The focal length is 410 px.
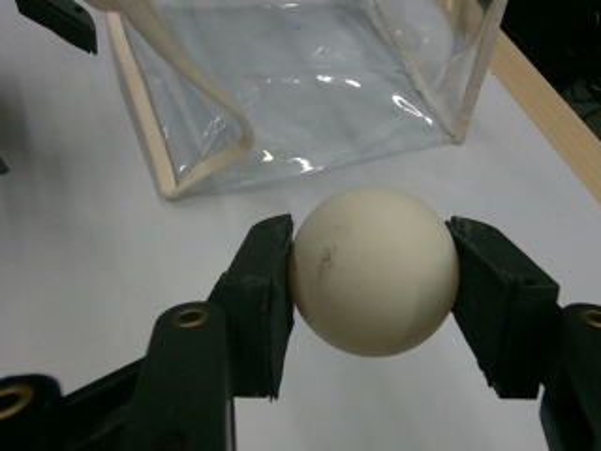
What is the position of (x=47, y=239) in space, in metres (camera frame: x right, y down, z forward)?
(-0.147, 0.008, 0.252)

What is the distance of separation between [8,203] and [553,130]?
46.3 centimetres

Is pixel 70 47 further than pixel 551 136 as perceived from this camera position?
No

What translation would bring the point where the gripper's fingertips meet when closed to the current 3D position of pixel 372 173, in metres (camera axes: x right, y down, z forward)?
(0.037, -0.046, 0.200)

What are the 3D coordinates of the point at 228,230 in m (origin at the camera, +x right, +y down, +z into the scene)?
(-0.046, 0.003, 0.270)

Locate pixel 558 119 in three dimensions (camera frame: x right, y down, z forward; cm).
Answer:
(27.4, -11.3, 40.8)

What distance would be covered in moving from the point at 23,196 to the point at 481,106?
0.369 metres

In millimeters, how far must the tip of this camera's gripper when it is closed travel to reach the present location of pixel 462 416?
173

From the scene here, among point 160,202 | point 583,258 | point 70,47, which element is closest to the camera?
point 160,202

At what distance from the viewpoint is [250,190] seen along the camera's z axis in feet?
0.943

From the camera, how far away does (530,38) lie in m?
1.357

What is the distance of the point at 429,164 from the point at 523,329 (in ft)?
0.904

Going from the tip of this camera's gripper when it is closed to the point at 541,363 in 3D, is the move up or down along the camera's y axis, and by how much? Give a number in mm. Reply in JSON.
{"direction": "down", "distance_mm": 18}

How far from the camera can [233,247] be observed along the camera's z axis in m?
0.264

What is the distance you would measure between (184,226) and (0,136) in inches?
5.39

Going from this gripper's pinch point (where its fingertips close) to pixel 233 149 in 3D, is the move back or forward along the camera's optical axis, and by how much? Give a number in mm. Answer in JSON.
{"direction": "forward", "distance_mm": 143}

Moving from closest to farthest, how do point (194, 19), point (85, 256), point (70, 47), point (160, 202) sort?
point (85, 256)
point (160, 202)
point (70, 47)
point (194, 19)

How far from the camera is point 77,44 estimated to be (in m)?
0.226

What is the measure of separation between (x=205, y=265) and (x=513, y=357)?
210mm

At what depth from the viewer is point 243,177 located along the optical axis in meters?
0.293

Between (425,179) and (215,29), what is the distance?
0.229 m

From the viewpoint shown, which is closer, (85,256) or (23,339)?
(23,339)

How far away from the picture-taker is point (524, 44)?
4.536 feet

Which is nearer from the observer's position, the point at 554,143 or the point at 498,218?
the point at 498,218

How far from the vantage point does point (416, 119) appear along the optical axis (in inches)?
13.72

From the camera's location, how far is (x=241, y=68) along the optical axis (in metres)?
0.349

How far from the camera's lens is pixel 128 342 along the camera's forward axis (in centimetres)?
22.7
